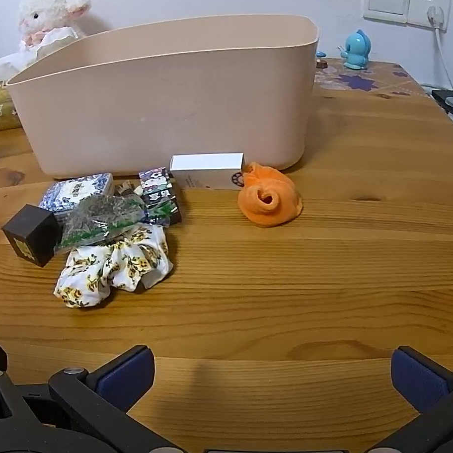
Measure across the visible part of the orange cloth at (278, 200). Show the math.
Actual span ~ 4.8 cm
Edge pixels: (242, 189), (302, 207)
Span in pixels = sqrt((302 - 242)**2 + (207 - 189)**2) = 63 px
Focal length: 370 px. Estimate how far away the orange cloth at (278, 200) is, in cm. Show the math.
Depth = focal length * actual span / span in pixels = 370 * 4.8 / 63 = 28.2 cm
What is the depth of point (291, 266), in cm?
24.7
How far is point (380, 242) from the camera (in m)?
0.264
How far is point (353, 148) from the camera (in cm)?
36.2
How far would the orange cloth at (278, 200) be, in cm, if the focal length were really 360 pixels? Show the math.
Depth = focal length * actual span / span in pixels = 360 * 4.8 / 63 = 27.4 cm
